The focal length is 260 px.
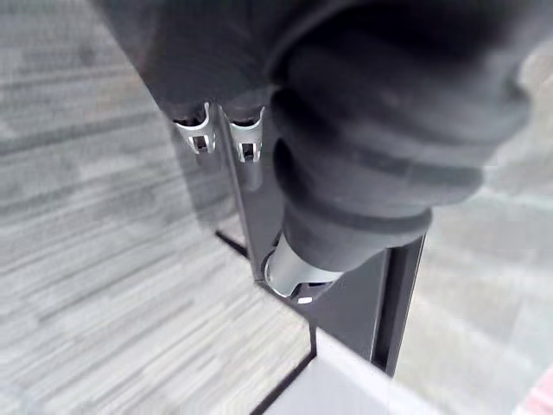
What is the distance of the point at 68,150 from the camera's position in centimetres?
52.3

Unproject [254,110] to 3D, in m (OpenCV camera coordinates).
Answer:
(-0.013, -0.047, 0.116)

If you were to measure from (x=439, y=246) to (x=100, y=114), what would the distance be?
655 mm

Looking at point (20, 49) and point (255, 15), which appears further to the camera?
point (20, 49)

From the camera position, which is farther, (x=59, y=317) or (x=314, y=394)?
(x=314, y=394)

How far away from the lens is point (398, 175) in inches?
2.60

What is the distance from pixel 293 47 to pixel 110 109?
633 mm

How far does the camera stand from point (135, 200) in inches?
25.35

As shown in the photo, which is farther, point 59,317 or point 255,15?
point 59,317

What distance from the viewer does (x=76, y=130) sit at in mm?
522

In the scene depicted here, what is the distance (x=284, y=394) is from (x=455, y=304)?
146.3 cm

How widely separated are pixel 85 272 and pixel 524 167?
2.619 ft

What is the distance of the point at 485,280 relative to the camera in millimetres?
273

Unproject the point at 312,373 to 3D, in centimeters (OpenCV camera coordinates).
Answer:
(17.5, 93.2, 153.5)

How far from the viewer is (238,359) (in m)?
1.167

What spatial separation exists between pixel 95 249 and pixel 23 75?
0.367 meters

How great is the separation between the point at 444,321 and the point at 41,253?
2.448ft

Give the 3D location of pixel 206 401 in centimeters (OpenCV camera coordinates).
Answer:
(-32.3, 78.6, 109.6)

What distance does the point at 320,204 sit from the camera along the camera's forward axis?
3.03 inches

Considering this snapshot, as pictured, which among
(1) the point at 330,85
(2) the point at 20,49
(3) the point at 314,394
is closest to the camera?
(1) the point at 330,85

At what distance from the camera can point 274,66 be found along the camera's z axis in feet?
0.235

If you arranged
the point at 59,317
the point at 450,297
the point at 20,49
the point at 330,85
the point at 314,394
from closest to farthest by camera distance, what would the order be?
the point at 330,85, the point at 450,297, the point at 20,49, the point at 59,317, the point at 314,394

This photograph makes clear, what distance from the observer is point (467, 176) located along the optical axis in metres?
0.068
